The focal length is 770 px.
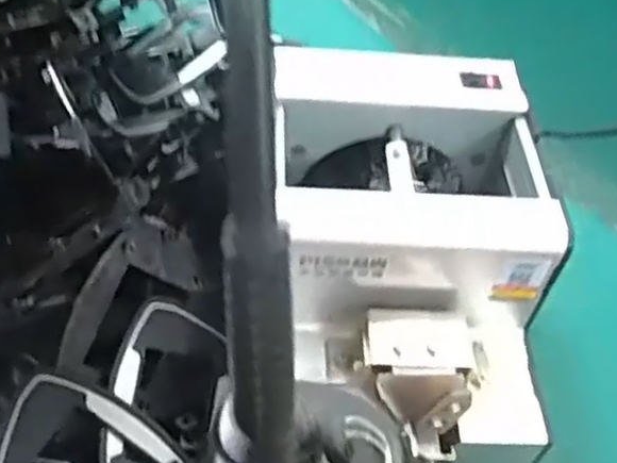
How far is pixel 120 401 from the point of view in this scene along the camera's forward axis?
0.362 m

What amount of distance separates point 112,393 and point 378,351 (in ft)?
0.430

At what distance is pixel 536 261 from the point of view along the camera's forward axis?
32.4 cm

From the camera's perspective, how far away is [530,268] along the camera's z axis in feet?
1.071

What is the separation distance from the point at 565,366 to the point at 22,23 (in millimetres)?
352

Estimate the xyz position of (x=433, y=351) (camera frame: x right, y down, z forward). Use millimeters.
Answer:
(52, 51, 324)

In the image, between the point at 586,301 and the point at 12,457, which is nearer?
the point at 12,457

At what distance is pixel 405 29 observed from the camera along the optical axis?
0.675m

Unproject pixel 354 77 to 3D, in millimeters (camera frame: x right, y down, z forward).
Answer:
(22, -75, 379)

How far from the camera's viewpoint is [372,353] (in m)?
0.322

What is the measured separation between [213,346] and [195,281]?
35 mm

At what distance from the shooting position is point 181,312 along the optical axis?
15.18 inches

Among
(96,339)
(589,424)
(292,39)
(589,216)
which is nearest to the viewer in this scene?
(96,339)

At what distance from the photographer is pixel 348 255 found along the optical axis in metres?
0.318

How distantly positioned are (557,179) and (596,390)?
0.170m

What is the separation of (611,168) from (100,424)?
41.9 centimetres

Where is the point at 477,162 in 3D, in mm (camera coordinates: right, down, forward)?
(86, -35, 396)

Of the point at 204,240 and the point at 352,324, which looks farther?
the point at 204,240

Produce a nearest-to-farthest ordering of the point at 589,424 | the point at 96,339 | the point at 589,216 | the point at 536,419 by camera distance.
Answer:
1. the point at 536,419
2. the point at 96,339
3. the point at 589,424
4. the point at 589,216

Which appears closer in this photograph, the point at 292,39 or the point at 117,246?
the point at 117,246

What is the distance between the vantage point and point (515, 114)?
0.371m

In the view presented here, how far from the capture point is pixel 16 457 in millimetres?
344

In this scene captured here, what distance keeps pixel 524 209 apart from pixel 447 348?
69mm
